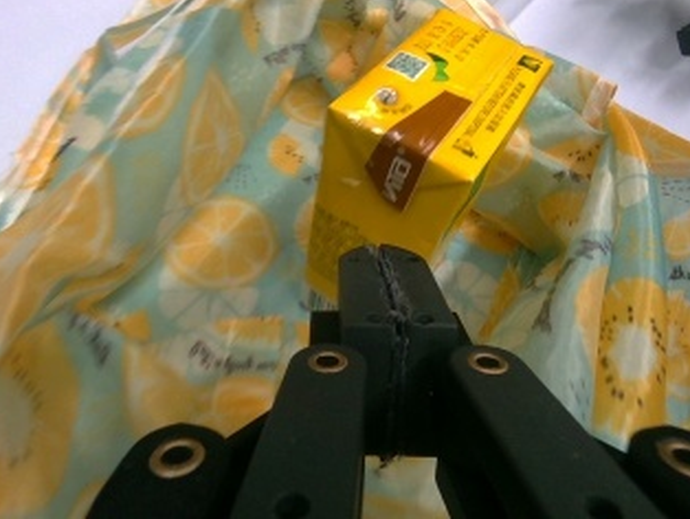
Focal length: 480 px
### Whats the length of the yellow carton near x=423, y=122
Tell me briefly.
The overall length of the yellow carton near x=423, y=122 works out to 117 mm.

